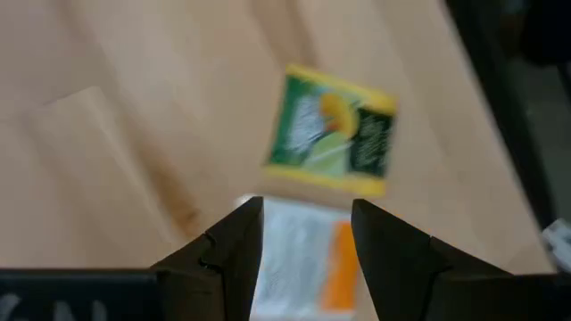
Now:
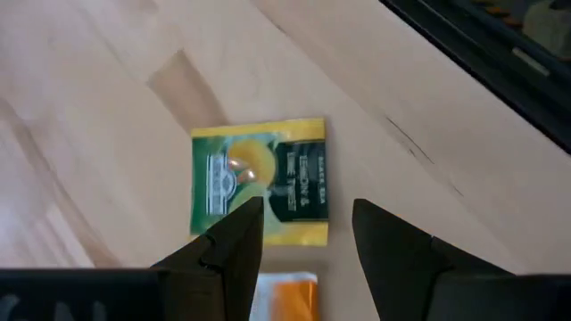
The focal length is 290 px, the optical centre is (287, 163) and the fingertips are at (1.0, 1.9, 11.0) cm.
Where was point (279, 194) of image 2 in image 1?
[353, 149]
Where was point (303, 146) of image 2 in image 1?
[377, 117]
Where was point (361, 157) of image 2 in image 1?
[413, 139]
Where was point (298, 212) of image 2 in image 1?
[363, 167]
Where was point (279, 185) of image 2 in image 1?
[354, 142]
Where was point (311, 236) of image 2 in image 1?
[369, 188]
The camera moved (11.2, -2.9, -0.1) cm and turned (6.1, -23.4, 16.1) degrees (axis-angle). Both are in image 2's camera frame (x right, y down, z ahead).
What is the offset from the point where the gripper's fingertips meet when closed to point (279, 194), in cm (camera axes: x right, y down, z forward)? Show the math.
In image 1: (353, 149)
Lens distortion: small
Without the rotation = (353, 149) rotated by (-6.1, 23.4, -16.1) degrees = (493, 140)
Shift in x = 493 - 279 = 214 px
Pixels from centre = 493 - 287 = 206 px
Depth = (focal length * move right - pixels from centre * move ahead) / shift = (290 * 11.2 - 206 * (-0.1)) / 214 = (3248 - (-20.6)) / 214 = 3268.6 / 214 = 15.3 cm
Right of the camera = (x - centre x) * depth / focal length = (279 - 287) * 15.3 / 290 = -0.4 cm
Down from the camera = (y - centre y) * depth / focal length = (194 - 163) * 15.3 / 290 = 1.6 cm
From the fingertips = (right, down, depth) - fingertips = (-0.4, 1.6, 15.3) - (1.0, 1.9, 11.0) = (-1.4, -0.3, 4.3) cm
Between the fingers? no
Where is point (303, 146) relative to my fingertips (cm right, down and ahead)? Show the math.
In image 1: (377, 117)
Lens distortion: small
Without the rotation = (377, 117) rotated by (-6.1, 23.4, -16.1) degrees = (513, 94)
Shift in x = 513 - 303 = 210 px
Pixels from centre = 513 - 287 = 226 px
Depth = (focal length * move right - pixels from centre * move ahead) / shift = (290 * 11.2 - 226 * (-0.1)) / 210 = (3248 - (-22.6)) / 210 = 3270.6 / 210 = 15.6 cm
Right of the camera = (x - centre x) * depth / focal length = (303 - 287) * 15.6 / 290 = 0.9 cm
Down from the camera = (y - centre y) * depth / focal length = (146 - 163) * 15.6 / 290 = -0.9 cm
From the fingertips = (right, down, depth) - fingertips = (0.9, -0.9, 15.6) - (1.0, 1.9, 11.0) = (-0.1, -2.8, 4.6) cm
Between the fingers? no
